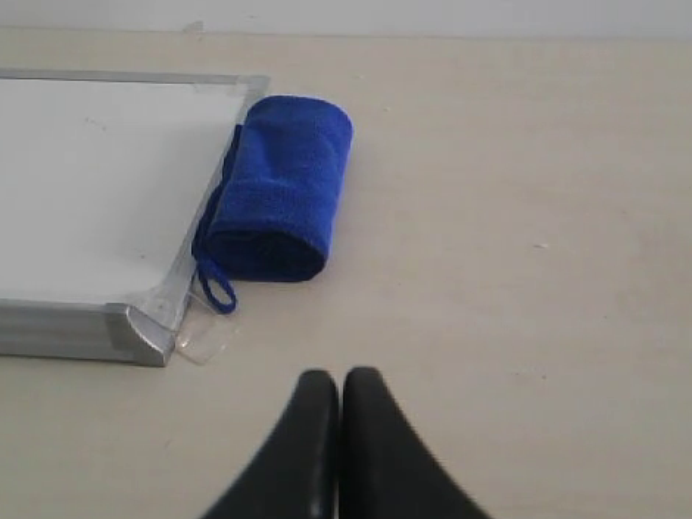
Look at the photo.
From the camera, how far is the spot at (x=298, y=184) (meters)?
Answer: 0.405 m
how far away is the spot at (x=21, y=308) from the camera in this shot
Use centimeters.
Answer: 34.2 cm
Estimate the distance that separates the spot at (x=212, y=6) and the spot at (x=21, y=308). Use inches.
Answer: 15.8 in
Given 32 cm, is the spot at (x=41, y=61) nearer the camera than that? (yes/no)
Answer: no
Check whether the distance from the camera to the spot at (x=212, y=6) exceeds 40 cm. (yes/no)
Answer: yes
